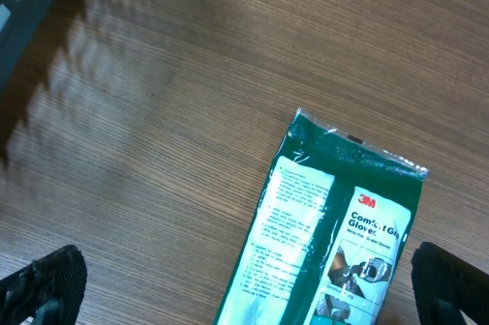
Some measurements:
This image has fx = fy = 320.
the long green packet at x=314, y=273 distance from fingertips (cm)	18.5
